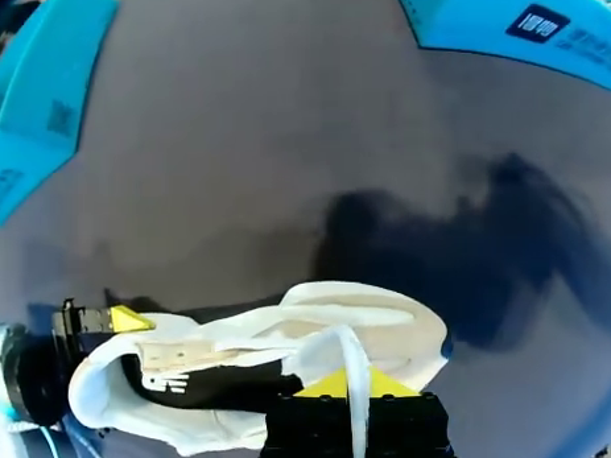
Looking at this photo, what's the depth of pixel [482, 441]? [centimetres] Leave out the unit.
18.9
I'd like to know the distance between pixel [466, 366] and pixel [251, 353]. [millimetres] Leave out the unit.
189
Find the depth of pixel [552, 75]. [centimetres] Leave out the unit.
19.7
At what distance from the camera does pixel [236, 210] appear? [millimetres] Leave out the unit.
226
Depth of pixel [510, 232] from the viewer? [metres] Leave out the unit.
0.200
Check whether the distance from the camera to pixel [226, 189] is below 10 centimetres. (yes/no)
no
